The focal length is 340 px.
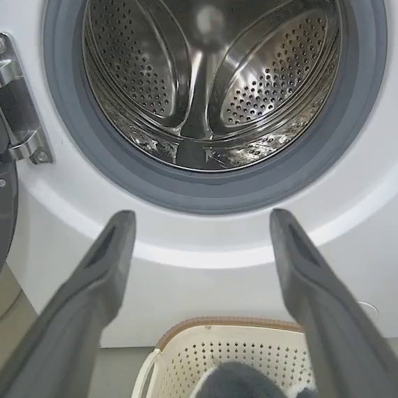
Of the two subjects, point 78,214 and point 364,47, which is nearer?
point 364,47

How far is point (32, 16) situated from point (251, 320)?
1.505ft

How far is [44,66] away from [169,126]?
249 millimetres

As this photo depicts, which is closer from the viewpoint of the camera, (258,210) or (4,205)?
(4,205)

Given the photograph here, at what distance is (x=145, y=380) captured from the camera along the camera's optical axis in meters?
0.432

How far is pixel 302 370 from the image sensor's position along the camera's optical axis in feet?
1.715

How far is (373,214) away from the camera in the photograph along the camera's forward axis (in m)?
0.415

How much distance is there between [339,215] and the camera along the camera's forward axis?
44.0cm

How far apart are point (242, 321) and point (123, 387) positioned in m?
0.260

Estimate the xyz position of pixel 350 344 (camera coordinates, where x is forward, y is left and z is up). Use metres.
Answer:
(0.063, -0.028, -0.027)

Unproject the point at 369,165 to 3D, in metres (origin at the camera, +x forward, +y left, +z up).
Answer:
(0.399, -0.203, 0.040)

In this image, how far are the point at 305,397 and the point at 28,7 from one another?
0.596 meters

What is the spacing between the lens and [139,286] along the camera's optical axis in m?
0.507

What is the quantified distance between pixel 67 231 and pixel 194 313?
0.237m

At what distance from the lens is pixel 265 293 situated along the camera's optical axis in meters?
0.510

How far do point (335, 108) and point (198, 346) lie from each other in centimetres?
39.7

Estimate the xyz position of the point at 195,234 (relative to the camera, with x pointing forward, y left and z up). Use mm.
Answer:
(470, 6, -50)

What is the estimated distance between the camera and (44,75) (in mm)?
352

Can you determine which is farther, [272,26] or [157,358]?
[272,26]

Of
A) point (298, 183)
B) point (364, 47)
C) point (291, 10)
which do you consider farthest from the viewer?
point (291, 10)

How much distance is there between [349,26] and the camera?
328 mm

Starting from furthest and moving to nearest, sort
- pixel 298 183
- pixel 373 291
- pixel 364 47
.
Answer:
pixel 373 291
pixel 298 183
pixel 364 47

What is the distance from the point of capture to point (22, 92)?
13.99 inches
